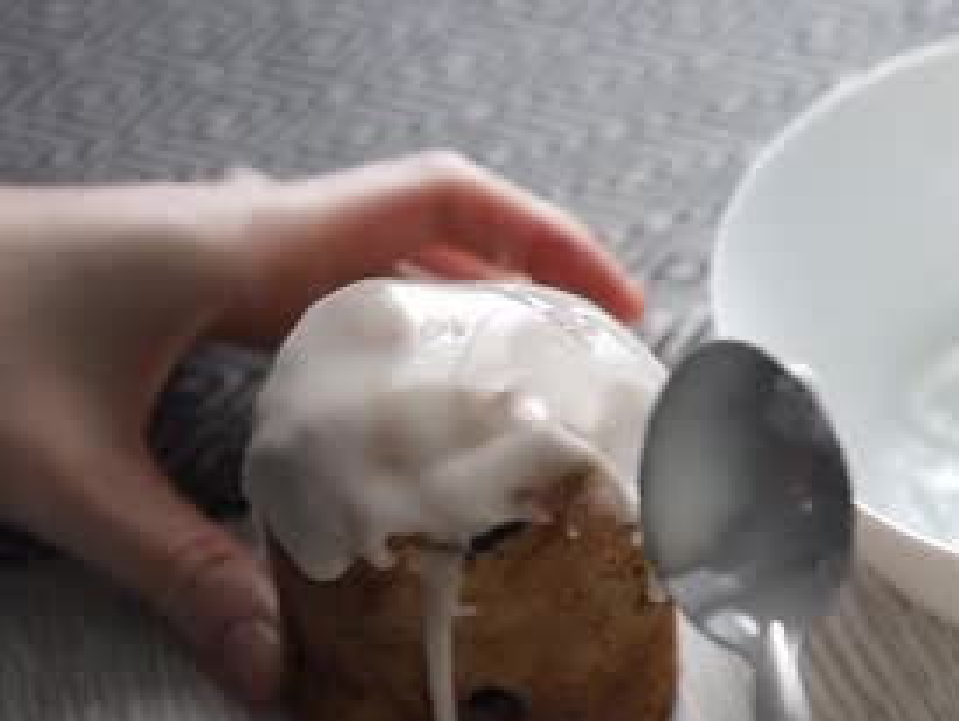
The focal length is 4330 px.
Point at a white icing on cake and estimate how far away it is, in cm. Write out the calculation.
Location: (442, 428)
Edges: (253, 509), (642, 344)
Size in the image = sqrt((642 - 253)^2 + (509 - 344)^2) = 423 px
Actual size: about 7.0 cm
Depth = focal length * actual size / size in the image = 4330 * 7.0 / 423 = 71.7 cm
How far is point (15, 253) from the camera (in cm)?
80.6
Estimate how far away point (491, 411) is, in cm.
70.9
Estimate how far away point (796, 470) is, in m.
0.722
